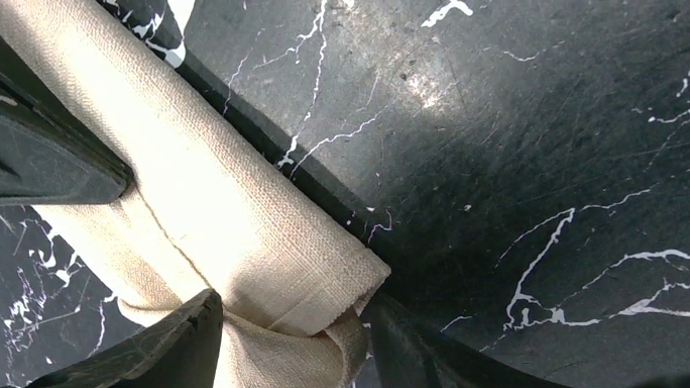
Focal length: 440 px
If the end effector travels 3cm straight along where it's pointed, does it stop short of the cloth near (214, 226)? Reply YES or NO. NO
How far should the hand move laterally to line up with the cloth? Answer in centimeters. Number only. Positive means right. -2.7
